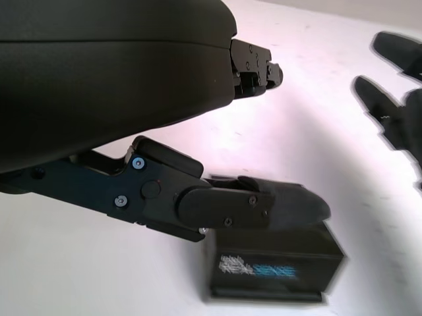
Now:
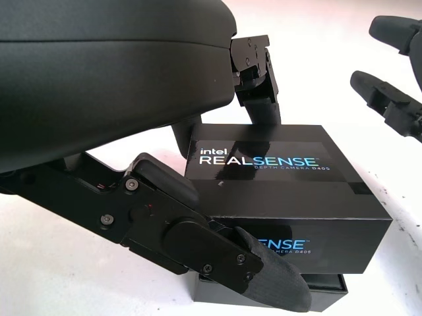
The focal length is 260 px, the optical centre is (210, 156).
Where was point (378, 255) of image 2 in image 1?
[355, 255]
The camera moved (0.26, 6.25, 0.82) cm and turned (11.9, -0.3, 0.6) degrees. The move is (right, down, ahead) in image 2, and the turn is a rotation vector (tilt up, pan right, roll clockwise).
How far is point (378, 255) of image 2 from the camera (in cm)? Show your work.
Same point in image 1: (355, 255)
Lens distortion: small
With the camera's turn undone = (355, 255) rotated by (-11.9, 0.3, -0.6) degrees = (374, 322)
Shift in y = 322 - 255 = 67 px
Pixels from centre = 322 - 156 = 166 px
Depth = (focal length · move down - pixels from centre · move ahead) / shift = (260 · 6.25 - 166 · 0.82) / 67 = (1625 - 136.12) / 67 = 1488.88 / 67 = 22.2 cm
